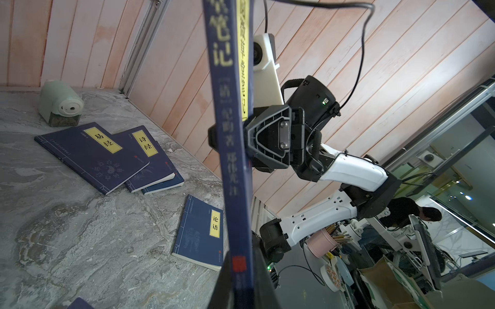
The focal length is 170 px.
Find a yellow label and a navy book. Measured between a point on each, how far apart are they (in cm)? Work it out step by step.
Yellow label: pixel (93, 132), depth ~ 45.2 cm
Navy book: pixel (104, 160), depth ~ 42.1 cm
Difference across the image ~ 8.6 cm
Depth difference = 45.2 - 42.1 = 3.1 cm
Distance = sqrt(difference across the image**2 + depth difference**2) = sqrt(8.6**2 + 3.1**2) = 9.1 cm
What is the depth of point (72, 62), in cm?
51.7
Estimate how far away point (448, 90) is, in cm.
58.7
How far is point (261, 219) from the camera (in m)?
0.719
